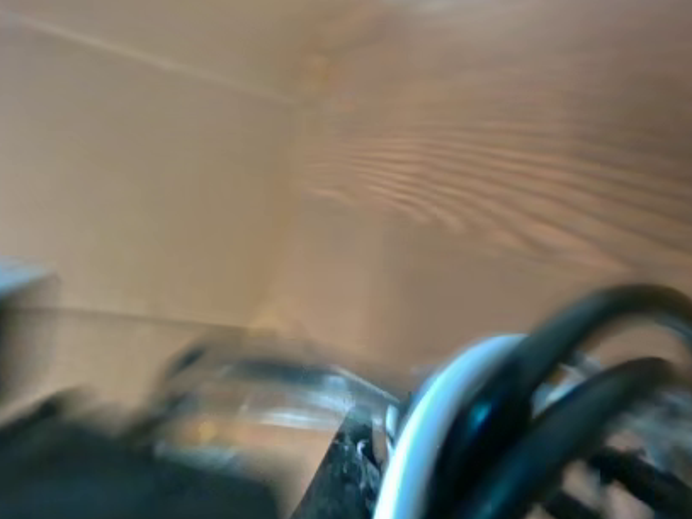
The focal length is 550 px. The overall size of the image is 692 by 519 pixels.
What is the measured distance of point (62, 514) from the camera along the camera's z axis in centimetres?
16.2

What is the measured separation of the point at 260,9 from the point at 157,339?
1.783 feet

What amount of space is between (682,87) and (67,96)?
2.521ft

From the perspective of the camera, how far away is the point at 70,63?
78.2 centimetres

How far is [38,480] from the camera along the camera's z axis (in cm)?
17.2

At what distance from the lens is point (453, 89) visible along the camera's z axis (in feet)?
1.694

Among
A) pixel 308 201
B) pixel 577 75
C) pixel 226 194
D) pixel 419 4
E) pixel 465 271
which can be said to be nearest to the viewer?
pixel 577 75

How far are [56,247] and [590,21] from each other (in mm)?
757

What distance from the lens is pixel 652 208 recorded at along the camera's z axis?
0.991 feet

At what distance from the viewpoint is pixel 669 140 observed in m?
0.299

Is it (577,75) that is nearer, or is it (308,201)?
(577,75)

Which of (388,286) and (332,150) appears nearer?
(388,286)

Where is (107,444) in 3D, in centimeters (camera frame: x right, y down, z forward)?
(-8.1, 6.3, 19.2)

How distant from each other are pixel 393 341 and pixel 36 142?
588mm

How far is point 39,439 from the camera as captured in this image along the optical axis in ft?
0.623

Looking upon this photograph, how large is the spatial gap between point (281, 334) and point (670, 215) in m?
0.632

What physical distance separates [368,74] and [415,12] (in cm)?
11.3

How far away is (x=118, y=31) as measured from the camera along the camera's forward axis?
794 mm

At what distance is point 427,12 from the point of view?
59.0 centimetres

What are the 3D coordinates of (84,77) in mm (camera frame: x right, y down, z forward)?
(-365, -255, 791)

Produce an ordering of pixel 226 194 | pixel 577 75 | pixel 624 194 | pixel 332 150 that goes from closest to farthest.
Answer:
pixel 624 194
pixel 577 75
pixel 332 150
pixel 226 194

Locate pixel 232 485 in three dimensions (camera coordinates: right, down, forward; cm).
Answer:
(-3.6, 7.3, 17.9)

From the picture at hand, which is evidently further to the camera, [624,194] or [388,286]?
[388,286]
